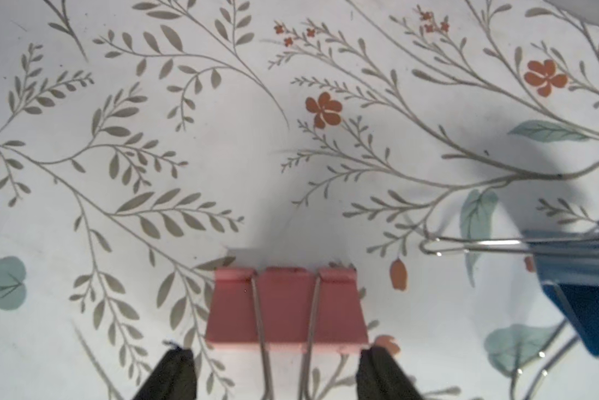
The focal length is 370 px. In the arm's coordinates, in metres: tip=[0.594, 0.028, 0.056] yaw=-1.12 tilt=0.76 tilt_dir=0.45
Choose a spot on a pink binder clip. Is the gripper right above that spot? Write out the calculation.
Pink binder clip: pixel (286, 307)
Spot straight below the gripper: (271, 353)
Error right in the picture ≈ 0.005 m
Error up in the picture ≈ 0.011 m
Picture right, in the arm's axes = (cos(yaw), sin(yaw)) = (cos(-1.12), sin(-1.12)) = (0.436, -0.900)
Picture up, in the arm's axes = (-sin(yaw), cos(yaw)) = (0.900, 0.436)
Move = error right · picture right + error up · picture up = 0.005 · (0.436, -0.900) + 0.011 · (0.900, 0.436) = (0.012, 0.000) m
Target = tip + move = (0.594, 0.028) + (0.012, 0.000) = (0.606, 0.028) m
Length of the move = √(0.012² + 0.000²) = 0.012 m
Lined up (within 0.02 m)? 0.012 < 0.02, so yes
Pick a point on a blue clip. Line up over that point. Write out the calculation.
Blue clip: pixel (598, 301)
Spot straight below the gripper: (271, 353)
Error right in the picture ≈ 0.083 m
Error up in the picture ≈ 0.014 m
Picture right, in the arm's axes = (cos(yaw), sin(yaw)) = (cos(-1.12), sin(-1.12)) = (0.436, -0.900)
Picture up, in the arm's axes = (-sin(yaw), cos(yaw)) = (0.900, 0.436)
Move = error right · picture right + error up · picture up = 0.083 · (0.436, -0.900) + 0.014 · (0.900, 0.436) = (0.049, -0.069) m
Target = tip + move = (0.594, 0.028) + (0.049, -0.069) = (0.643, -0.041) m
Length of the move = √(0.049² + (-0.069)²) = 0.085 m
Lined up already (within 0.02 m)? 0.085 ≥ 0.02, so no
